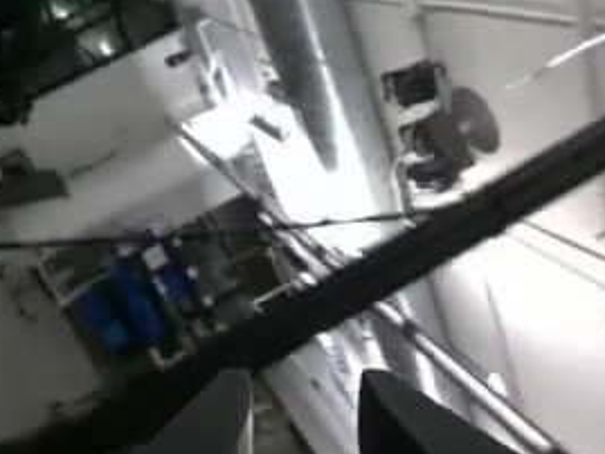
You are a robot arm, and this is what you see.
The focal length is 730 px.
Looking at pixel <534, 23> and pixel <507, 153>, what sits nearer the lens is pixel <534, 23>.
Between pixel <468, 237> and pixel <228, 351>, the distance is 216 mm.
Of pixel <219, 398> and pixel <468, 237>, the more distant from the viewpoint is pixel <468, 237>.
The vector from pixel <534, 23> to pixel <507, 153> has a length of 781 mm.
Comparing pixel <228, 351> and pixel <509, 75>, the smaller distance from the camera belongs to pixel <228, 351>.
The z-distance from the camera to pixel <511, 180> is 621 mm.
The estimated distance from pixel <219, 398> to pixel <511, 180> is 562 mm.
